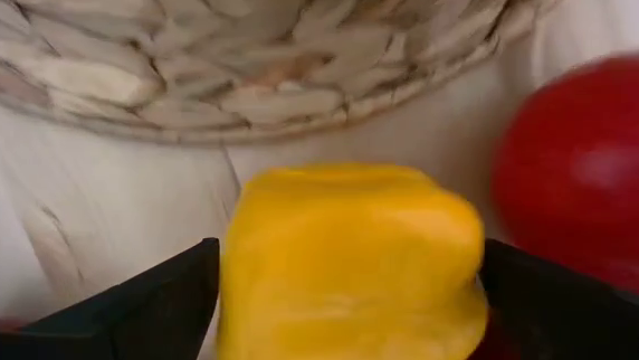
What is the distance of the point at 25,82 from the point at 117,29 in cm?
4.1

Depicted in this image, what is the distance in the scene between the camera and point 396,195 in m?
0.09

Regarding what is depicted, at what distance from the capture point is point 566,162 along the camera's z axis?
9.7cm

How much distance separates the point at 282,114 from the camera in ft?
0.45

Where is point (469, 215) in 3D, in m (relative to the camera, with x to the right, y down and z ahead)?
(0.037, 0.009, 0.089)

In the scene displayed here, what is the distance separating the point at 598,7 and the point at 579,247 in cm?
10.7

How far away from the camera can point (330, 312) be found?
86 mm

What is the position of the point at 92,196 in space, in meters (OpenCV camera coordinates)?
(-0.095, 0.007, 0.150)

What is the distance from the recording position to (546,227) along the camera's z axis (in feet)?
0.34

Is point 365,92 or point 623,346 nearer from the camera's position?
point 623,346

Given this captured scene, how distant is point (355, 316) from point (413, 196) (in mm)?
32

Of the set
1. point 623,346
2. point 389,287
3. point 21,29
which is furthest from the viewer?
point 21,29

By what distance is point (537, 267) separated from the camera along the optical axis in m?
0.08

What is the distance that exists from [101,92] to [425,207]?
12.3 cm

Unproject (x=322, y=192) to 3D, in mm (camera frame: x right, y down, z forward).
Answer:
(1, 3, 91)

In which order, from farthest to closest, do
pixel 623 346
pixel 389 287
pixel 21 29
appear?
pixel 21 29, pixel 389 287, pixel 623 346

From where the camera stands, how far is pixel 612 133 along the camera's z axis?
0.09m

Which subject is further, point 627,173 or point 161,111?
point 161,111

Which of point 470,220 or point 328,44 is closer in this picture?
point 470,220

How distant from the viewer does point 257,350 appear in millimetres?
86

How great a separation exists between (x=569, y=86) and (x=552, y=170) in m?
0.03

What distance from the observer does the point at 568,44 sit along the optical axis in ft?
0.48

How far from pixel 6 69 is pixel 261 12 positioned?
0.10 metres
